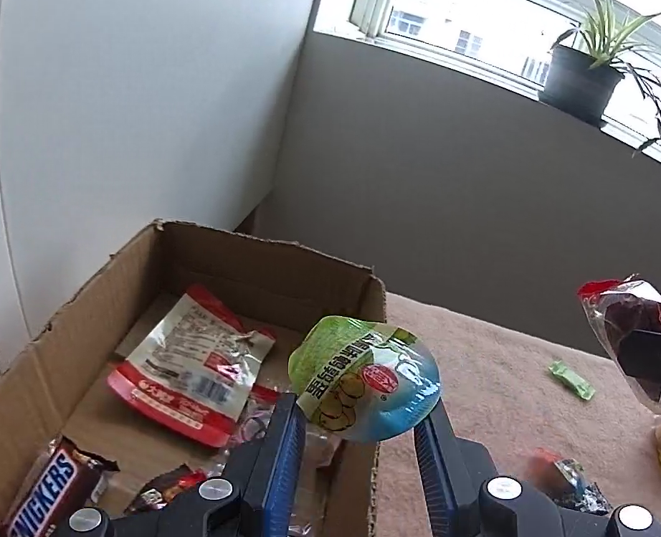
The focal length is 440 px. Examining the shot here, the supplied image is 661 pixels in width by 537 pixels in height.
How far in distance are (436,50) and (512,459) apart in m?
1.422

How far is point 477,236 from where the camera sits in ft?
2.660

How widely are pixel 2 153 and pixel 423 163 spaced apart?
2.254 ft

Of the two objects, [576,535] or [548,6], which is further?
[548,6]

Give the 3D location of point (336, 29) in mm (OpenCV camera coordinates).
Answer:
(6, -521, 861)

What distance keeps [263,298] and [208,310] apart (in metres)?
0.044

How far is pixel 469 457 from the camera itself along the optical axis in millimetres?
87

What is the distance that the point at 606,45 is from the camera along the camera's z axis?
60.8 cm

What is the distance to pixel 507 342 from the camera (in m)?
0.374

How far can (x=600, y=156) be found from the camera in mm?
688

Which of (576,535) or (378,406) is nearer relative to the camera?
(576,535)

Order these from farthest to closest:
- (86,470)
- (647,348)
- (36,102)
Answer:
(36,102) → (86,470) → (647,348)

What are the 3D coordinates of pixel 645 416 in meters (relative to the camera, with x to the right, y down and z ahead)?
(0.296, 0.138, 0.322)

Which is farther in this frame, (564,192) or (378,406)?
(564,192)

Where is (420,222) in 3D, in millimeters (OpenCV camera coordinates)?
(169, -88, 822)

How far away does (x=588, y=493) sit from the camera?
0.235 metres

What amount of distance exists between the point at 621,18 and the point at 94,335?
1694mm

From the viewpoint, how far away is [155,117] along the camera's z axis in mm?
359

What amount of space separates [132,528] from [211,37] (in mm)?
443

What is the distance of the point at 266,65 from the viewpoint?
587mm

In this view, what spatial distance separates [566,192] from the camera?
733mm

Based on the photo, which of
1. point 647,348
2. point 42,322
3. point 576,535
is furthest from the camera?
point 42,322

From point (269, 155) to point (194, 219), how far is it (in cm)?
28.1
